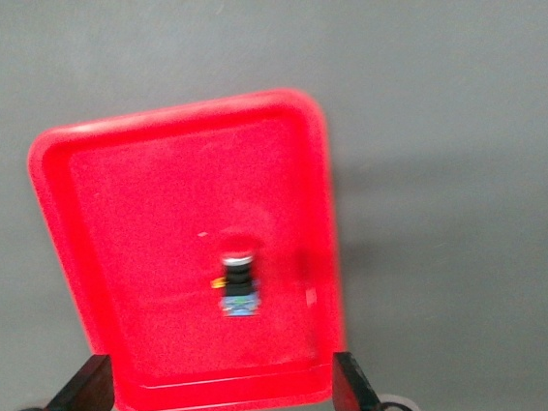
The fingertips would draw level with the red tray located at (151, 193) after a forward move of 8.3 inches.
Aligning the claw with the red tray in the gripper's frame takes 3.3 inches to the left and 3.4 inches up.
